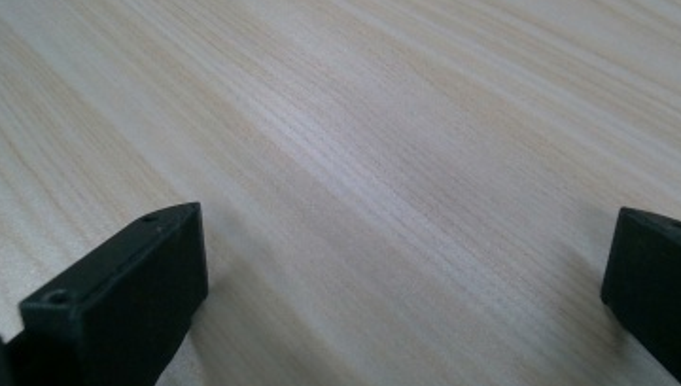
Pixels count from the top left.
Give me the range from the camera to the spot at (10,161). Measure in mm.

118 millimetres.

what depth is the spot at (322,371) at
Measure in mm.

Its depth is about 90 millimetres.

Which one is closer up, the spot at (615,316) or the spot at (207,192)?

That's the spot at (615,316).

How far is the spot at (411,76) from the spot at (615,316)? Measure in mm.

Close to 83 millimetres.

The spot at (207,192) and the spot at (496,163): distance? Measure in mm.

approx 79 millimetres

